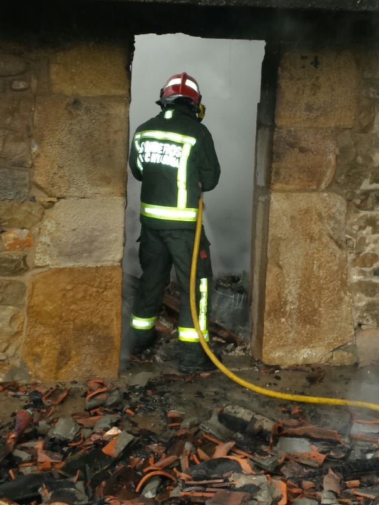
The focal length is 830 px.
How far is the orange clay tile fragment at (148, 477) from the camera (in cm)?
443.4
